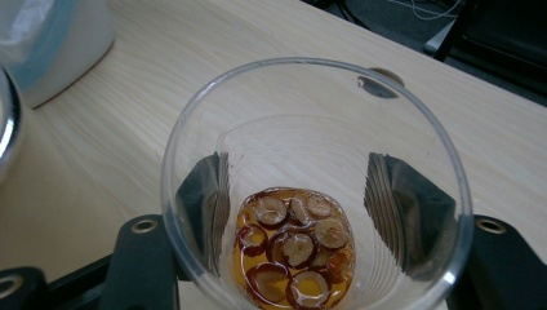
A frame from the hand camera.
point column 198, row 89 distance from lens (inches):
11
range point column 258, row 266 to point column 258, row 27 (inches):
13
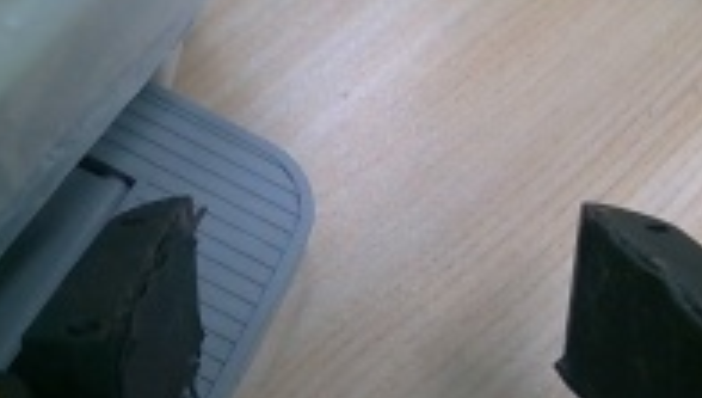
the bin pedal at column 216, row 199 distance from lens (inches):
5
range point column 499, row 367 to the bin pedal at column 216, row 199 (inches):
2
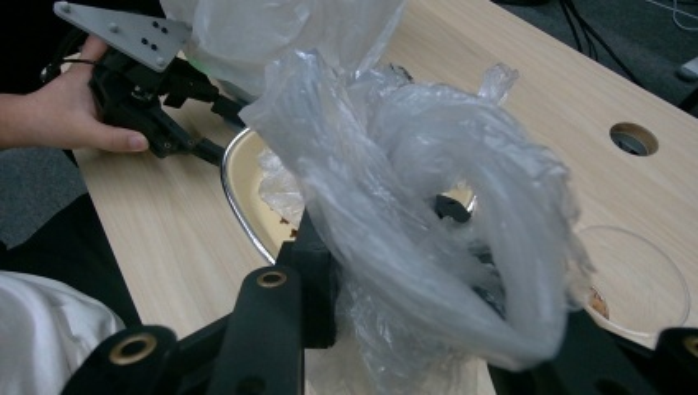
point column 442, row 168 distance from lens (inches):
3
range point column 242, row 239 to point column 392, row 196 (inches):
11
